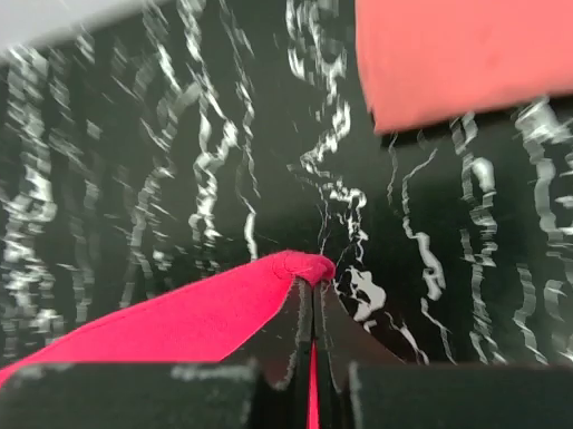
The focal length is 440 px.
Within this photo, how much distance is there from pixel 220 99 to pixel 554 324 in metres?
0.34

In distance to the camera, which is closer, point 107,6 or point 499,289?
point 499,289

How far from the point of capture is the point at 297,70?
406 millimetres

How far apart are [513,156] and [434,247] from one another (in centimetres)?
9.3

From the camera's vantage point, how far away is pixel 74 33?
20.18 inches

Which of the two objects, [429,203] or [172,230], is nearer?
[429,203]

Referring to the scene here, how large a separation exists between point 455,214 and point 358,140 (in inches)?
4.01

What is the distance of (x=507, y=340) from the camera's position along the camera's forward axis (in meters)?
0.30

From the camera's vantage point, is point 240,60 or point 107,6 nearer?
point 240,60

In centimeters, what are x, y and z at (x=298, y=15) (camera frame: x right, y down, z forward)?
(1.2, -18.9, 42.0)

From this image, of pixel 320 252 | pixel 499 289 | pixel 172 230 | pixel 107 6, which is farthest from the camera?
pixel 107 6

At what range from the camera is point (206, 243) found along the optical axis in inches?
15.59

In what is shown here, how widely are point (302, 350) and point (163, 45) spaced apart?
450mm

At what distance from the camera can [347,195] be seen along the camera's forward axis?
363mm

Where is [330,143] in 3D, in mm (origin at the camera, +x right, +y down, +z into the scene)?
(38, -61, 379)

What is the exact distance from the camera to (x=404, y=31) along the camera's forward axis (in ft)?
1.10

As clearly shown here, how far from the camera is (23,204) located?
1.570ft

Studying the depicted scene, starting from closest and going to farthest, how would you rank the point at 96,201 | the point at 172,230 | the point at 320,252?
the point at 320,252
the point at 172,230
the point at 96,201

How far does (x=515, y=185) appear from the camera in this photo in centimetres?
32.0

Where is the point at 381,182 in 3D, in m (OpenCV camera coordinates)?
(0.079, -0.026, 0.356)

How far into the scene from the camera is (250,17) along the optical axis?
0.44 m

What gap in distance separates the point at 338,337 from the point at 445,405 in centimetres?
6.2

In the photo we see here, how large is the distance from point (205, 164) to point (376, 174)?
0.526 ft
